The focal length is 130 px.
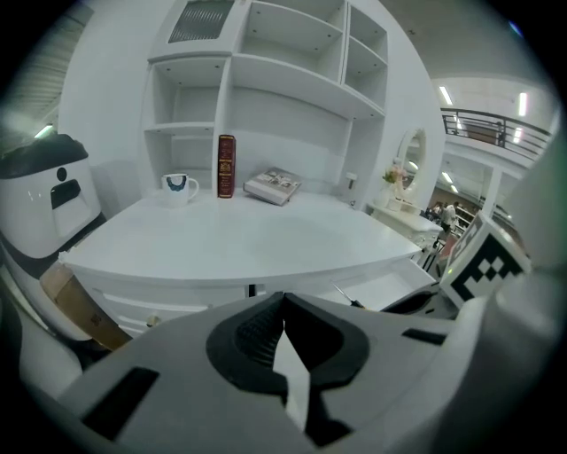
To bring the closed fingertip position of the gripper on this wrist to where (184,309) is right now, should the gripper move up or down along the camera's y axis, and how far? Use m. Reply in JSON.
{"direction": "down", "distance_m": 0.097}

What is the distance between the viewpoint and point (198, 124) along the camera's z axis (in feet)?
1.068

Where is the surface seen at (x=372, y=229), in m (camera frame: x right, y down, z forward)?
(0.337, 0.011, 0.451)

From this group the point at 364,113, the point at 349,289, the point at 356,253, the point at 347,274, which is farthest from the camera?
the point at 364,113

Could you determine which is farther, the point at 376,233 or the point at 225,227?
the point at 376,233

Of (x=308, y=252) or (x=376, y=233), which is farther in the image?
(x=376, y=233)

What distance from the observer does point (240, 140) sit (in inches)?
22.93

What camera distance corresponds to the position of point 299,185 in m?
0.616

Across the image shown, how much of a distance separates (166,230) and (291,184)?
47.5 cm

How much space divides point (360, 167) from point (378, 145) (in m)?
0.155

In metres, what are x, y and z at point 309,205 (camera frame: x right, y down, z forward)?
(0.114, -0.091, 0.566)

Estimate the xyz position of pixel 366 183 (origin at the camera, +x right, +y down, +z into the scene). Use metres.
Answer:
(0.440, -0.224, 0.624)

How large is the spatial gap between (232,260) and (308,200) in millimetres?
505

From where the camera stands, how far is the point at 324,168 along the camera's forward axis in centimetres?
77.2

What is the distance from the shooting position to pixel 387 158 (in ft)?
2.801

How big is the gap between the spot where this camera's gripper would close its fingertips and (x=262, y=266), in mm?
102

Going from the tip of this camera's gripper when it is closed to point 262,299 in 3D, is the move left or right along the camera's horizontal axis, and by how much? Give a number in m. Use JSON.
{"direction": "left", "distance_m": 0.024}

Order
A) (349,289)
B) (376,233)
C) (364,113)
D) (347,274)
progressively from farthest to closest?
(364,113), (376,233), (349,289), (347,274)

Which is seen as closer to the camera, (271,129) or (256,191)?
(256,191)

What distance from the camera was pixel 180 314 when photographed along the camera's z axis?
7.26 inches

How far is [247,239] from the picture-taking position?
263 millimetres

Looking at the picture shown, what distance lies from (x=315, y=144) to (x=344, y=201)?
38.0 centimetres

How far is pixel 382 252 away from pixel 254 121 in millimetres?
752

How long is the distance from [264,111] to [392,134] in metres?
0.991

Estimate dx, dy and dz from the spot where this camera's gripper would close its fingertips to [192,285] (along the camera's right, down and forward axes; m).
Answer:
(-0.134, 0.029, 0.047)

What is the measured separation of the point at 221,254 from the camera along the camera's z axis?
210mm

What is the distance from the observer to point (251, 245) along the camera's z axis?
25.0cm
